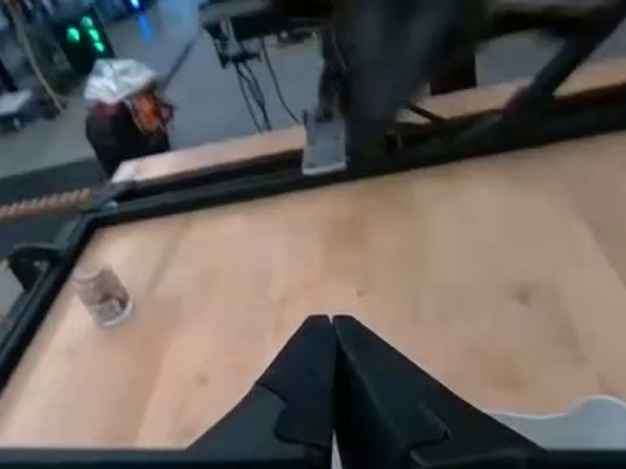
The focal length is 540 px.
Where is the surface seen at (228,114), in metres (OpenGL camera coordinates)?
(-0.480, 0.674, -3.025)

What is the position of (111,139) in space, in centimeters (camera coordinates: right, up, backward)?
(-94.0, 44.1, -245.2)

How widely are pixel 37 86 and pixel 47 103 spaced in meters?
0.275

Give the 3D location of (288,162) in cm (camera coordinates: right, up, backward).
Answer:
(-3.2, 8.8, -66.3)

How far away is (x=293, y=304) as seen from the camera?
481mm

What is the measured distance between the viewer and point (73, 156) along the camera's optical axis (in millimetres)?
3232

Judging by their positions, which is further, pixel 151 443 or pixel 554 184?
pixel 554 184

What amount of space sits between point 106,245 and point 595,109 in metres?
0.576

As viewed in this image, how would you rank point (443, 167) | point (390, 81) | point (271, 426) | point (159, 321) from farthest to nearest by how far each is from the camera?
1. point (443, 167)
2. point (159, 321)
3. point (390, 81)
4. point (271, 426)

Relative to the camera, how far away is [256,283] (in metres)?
0.517

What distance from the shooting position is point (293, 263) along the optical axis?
0.528 metres

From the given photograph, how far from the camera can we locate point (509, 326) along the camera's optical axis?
407mm

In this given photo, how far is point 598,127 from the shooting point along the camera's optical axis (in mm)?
580

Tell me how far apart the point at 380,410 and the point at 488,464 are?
27mm

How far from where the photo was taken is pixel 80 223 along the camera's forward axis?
66.1 centimetres

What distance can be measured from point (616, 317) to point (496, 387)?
0.105 metres

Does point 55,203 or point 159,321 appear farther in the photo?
point 55,203

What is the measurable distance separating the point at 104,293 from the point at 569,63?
19.87 inches

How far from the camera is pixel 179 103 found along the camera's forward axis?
11.086 ft

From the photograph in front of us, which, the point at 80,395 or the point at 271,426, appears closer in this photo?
the point at 271,426

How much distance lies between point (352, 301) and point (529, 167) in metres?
0.246

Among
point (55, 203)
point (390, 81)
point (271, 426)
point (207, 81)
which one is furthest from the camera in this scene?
point (207, 81)

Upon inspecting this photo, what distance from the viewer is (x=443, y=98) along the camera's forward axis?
2.387ft
